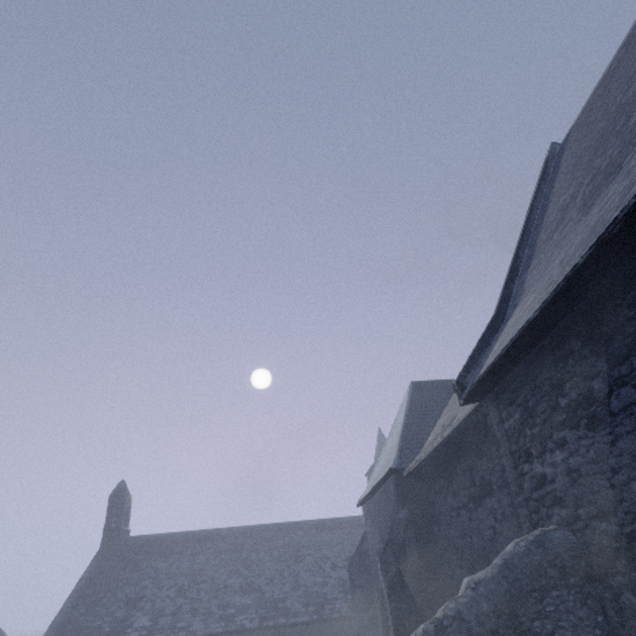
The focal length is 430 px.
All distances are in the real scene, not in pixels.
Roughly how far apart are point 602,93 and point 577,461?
297 inches

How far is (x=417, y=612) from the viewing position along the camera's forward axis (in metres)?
11.8

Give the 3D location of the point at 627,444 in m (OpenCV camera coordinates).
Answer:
(3.19, 1.32, 4.27)

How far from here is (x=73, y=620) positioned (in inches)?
957

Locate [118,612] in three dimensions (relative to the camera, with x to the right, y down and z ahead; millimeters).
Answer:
(-11673, 17348, 24719)

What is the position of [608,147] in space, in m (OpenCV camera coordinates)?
(4.35, -2.51, 6.48)

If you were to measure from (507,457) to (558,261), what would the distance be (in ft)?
10.2

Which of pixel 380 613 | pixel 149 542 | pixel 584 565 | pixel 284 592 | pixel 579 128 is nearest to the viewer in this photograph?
pixel 584 565

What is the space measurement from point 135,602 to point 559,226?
30.0m

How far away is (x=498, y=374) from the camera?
256 inches

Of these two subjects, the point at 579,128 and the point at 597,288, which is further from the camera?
the point at 579,128

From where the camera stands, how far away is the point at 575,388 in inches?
198

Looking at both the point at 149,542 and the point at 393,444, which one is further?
the point at 149,542

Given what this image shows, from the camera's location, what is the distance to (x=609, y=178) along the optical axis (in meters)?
5.73

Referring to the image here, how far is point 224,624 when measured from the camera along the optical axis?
77.4ft

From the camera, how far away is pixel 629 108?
628 cm

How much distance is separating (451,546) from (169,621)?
21296 mm

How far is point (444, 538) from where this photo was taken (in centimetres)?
1099

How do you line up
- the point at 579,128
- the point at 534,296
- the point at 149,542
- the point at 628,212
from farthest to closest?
the point at 149,542 > the point at 579,128 > the point at 534,296 > the point at 628,212

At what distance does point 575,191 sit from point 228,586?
2867cm

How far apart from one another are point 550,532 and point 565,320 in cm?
267

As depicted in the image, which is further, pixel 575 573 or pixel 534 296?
pixel 534 296

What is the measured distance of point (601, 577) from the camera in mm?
4618
